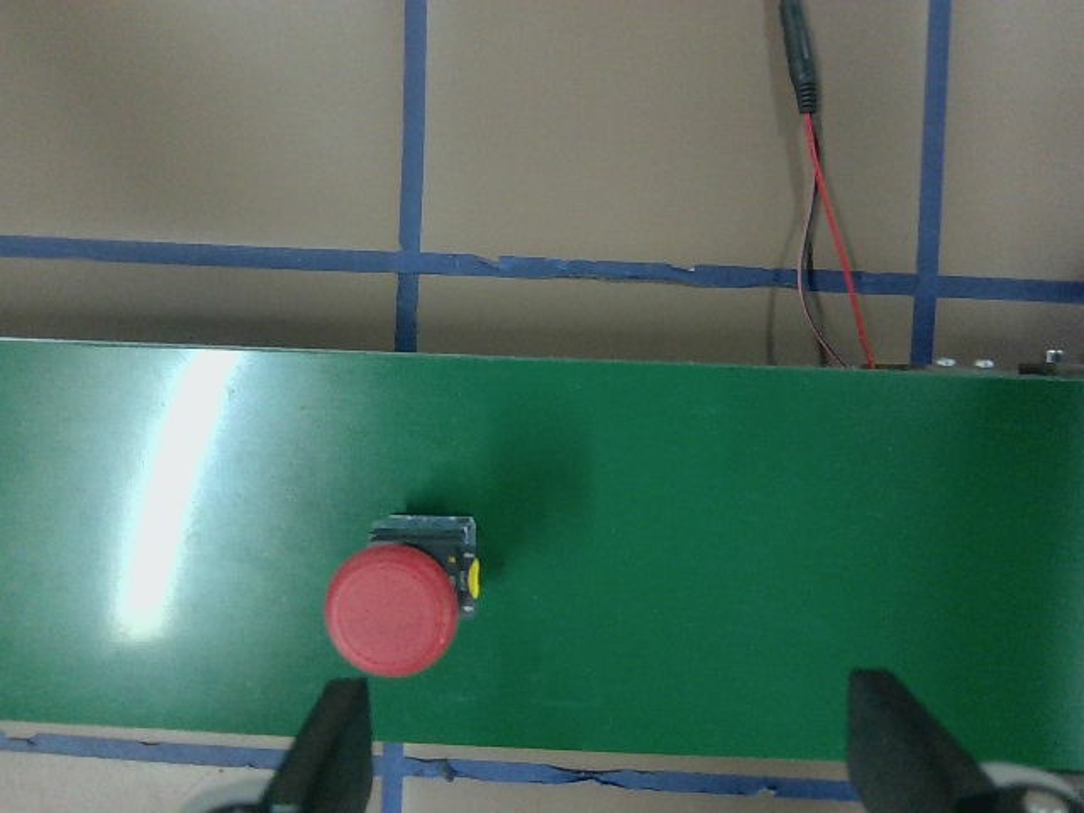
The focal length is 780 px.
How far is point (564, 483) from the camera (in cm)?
29.4
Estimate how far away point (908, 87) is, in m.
0.350
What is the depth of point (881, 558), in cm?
29.3
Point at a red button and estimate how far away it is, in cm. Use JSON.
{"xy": [393, 608], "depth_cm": 24.1}
